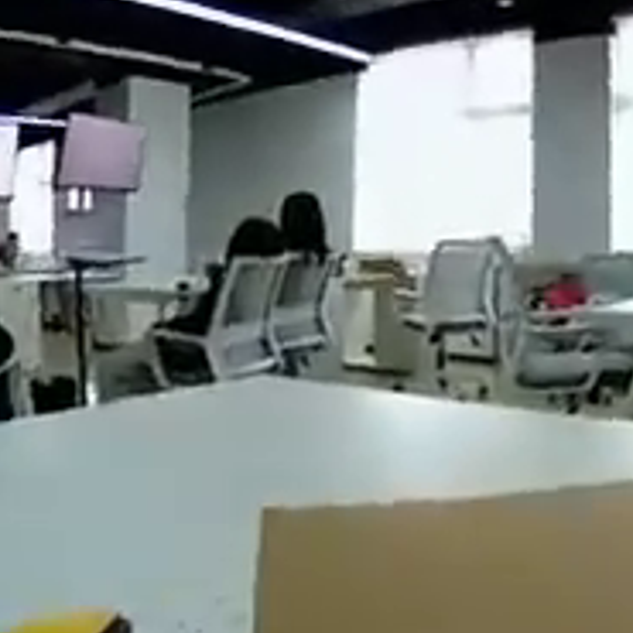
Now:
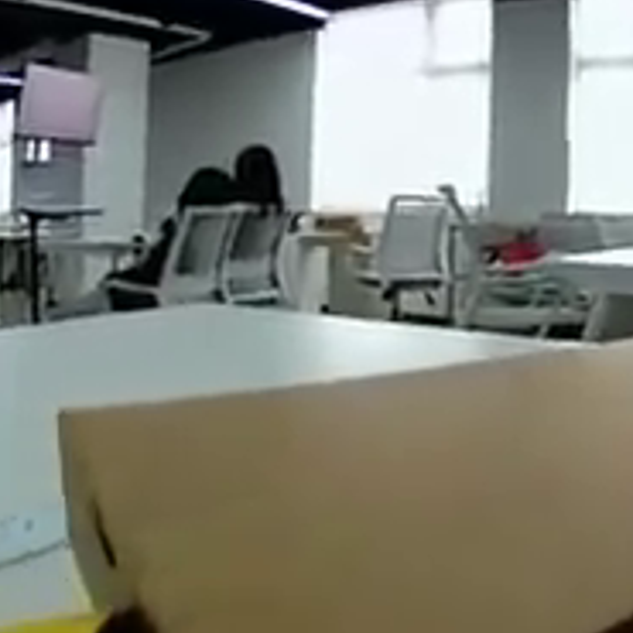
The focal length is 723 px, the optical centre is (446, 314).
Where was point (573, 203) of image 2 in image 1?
[615, 242]
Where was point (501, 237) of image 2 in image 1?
[545, 277]
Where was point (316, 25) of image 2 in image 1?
[357, 68]
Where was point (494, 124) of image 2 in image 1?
[536, 165]
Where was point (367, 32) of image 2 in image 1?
[408, 74]
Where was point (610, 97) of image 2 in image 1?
out of view
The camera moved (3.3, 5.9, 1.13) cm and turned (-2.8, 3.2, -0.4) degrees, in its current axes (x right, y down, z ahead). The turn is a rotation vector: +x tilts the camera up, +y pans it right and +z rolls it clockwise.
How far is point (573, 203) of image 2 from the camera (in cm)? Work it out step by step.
In image 1: (615, 242)
Lens distortion: small
Corrected for the turn = (615, 242) rotated by (2.8, -3.2, 0.4) degrees = (574, 208)
Disparity in y = 208 - 203 = 5 px, too small to triangulate
Depth ~ 501.3 cm
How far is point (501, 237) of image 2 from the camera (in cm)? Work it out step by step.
In image 1: (545, 277)
Lens distortion: small
Corrected for the turn = (545, 277) rotated by (2.8, -3.2, 0.4) degrees = (505, 242)
Disparity in y = 242 - 237 = 5 px, too small to triangulate
Depth ~ 506.2 cm
